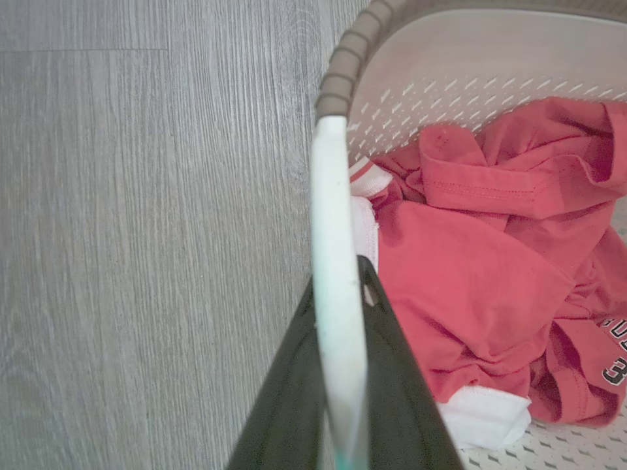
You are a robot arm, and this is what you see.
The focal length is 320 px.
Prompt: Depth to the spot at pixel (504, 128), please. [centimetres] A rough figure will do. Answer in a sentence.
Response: The distance from the camera to the spot at pixel (504, 128) is 18 cm.

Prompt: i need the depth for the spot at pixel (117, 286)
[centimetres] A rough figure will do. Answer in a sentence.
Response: Seen from the camera, the spot at pixel (117, 286) lies at a depth of 24 cm.

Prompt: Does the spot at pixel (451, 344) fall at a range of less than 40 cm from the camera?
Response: yes

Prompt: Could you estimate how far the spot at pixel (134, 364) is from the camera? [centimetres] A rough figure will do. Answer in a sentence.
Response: Seen from the camera, the spot at pixel (134, 364) lies at a depth of 24 cm.

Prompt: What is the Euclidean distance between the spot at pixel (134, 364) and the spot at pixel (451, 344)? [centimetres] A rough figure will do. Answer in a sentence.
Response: The spot at pixel (134, 364) and the spot at pixel (451, 344) sit about 22 cm from each other.

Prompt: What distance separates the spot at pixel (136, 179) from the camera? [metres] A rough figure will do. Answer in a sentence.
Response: From where the picture was taken, the spot at pixel (136, 179) is about 0.25 m away.

